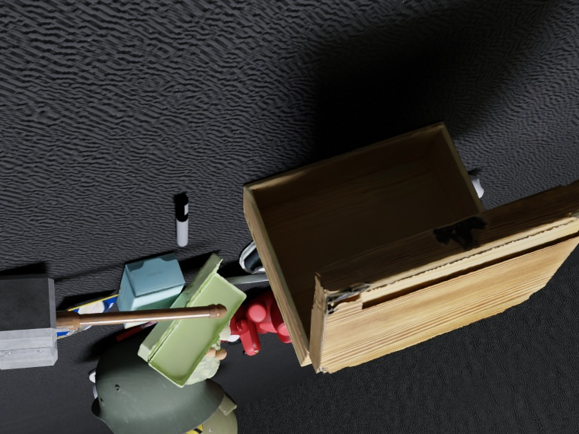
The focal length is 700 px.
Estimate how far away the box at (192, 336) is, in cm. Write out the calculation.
Endpoints: (221, 259), (143, 360)
Real size ≈ 19.4 cm
Apparent size = √((221 − 143)² + (360 − 259)²) = 128 px
Distance = focal length × real size ÷ apparent size = 700 × 19.4 ÷ 128 = 106.1 cm
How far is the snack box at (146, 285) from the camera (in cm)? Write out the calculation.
Endpoints: (120, 282), (185, 282)
Real size ≈ 9.8 cm
Apparent size = 185 − 120 = 65 px
Distance = focal length × real size ÷ apparent size = 700 × 9.8 ÷ 65 = 105.5 cm
